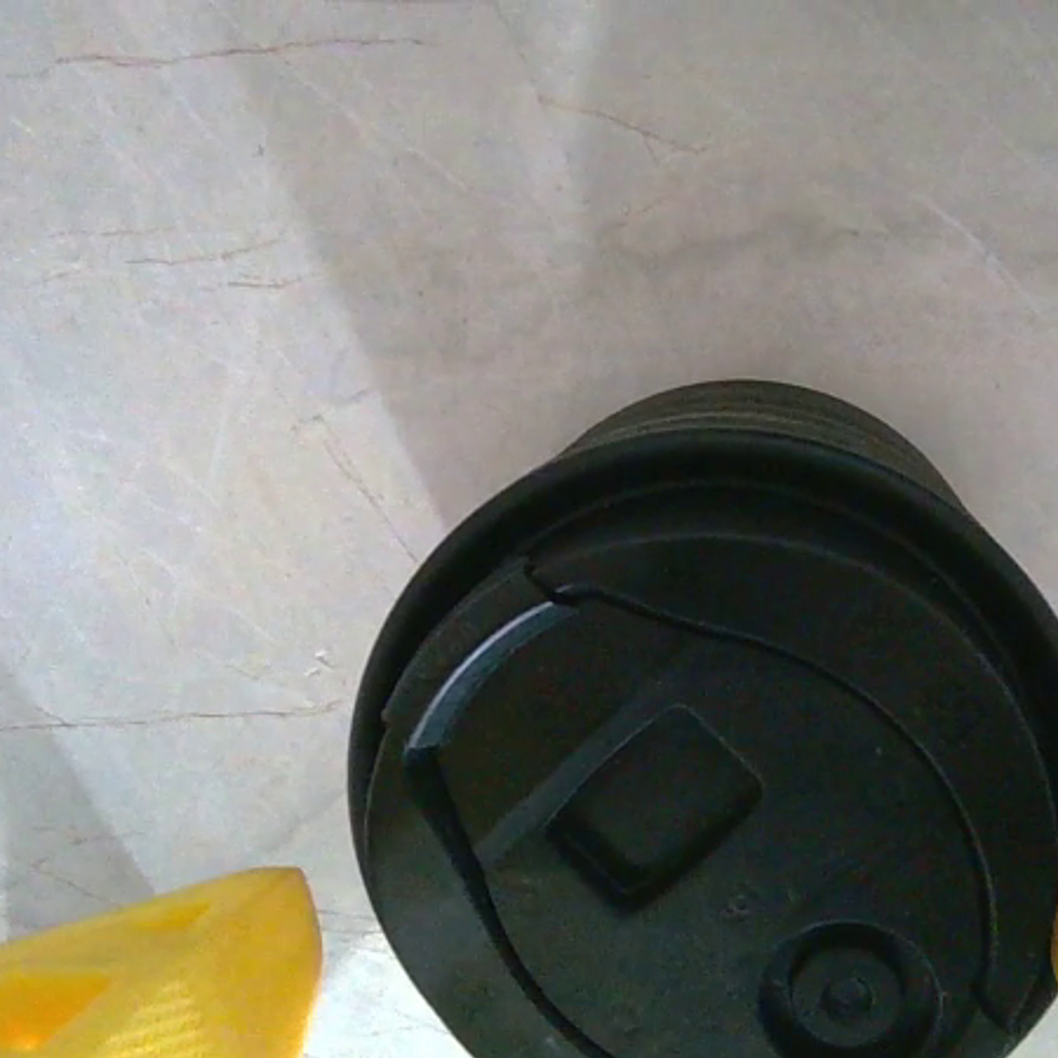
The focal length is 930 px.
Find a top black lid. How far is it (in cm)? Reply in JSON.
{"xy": [730, 765], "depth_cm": 9.2}
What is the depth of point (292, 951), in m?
0.089
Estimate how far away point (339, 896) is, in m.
0.200
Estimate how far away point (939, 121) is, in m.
0.142
